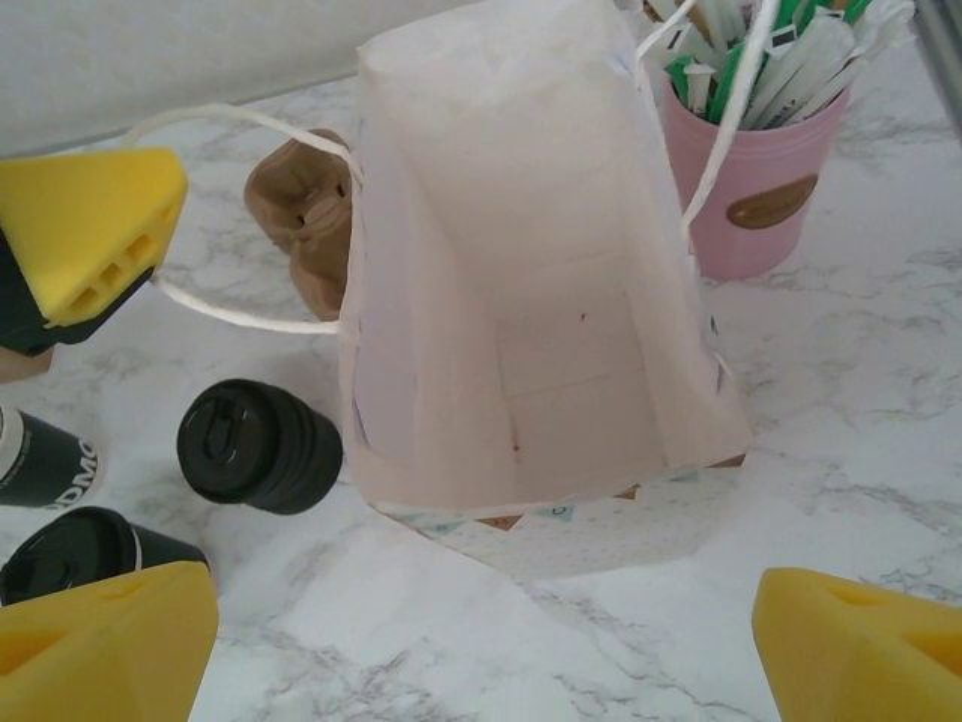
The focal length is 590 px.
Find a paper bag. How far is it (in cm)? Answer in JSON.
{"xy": [526, 301], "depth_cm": 45.6}
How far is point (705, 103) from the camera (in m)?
0.33
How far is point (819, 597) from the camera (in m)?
0.08
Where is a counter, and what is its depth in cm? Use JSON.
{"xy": [840, 482], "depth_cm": 38.4}
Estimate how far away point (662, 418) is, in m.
0.41
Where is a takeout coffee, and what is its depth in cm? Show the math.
Position in the image: (260, 445)
Edge pixels: (249, 504), (271, 386)
Span in pixels = sqrt((271 - 249)^2 + (504 - 386)^2) = 120 px
True span ≈ 8.3 cm
Depth = focal length * true span / span in pixels = 590 * 8.3 / 120 = 40.8 cm
